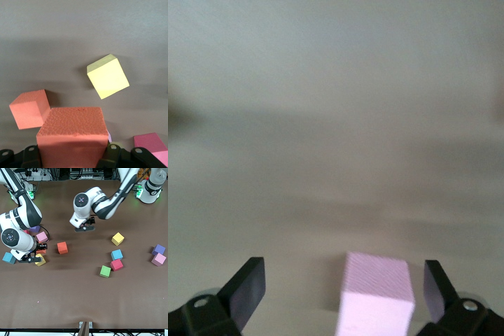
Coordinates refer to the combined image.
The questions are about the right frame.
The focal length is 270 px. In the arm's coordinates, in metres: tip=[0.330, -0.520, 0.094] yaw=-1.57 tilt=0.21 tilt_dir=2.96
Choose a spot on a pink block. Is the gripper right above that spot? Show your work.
Pink block: at (377, 294)
Going straight down, the gripper lands at: (355, 204)
Error right in the image ≈ 0.021 m
Error up in the image ≈ -0.063 m
Image right, in the arm's axes = (cos(yaw), sin(yaw)) = (cos(-1.57), sin(-1.57)) = (0.001, -1.000)
Image up, in the arm's axes = (-sin(yaw), cos(yaw)) = (1.000, 0.001)
Move = error right * image right + error up * image up = 0.021 * (0.001, -1.000) + (-0.063) * (1.000, 0.001) = (-0.063, -0.021) m
New position = tip + move = (0.330, -0.520) + (-0.063, -0.021) = (0.267, -0.541) m
Distance to move = sqrt((-0.063)^2 + (-0.021)^2) = 0.066 m
Lined up (within 0.02 m)? 0.066 >= 0.02, so no
